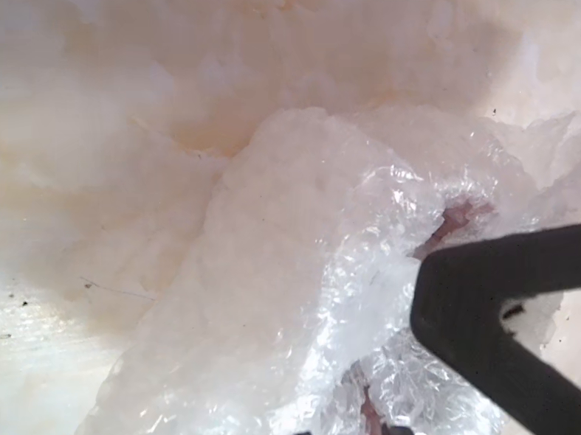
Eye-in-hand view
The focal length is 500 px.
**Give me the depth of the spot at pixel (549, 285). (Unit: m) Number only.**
0.077

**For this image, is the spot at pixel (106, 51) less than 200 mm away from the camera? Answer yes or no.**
Yes

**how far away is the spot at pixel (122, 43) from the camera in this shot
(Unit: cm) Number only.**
16.2

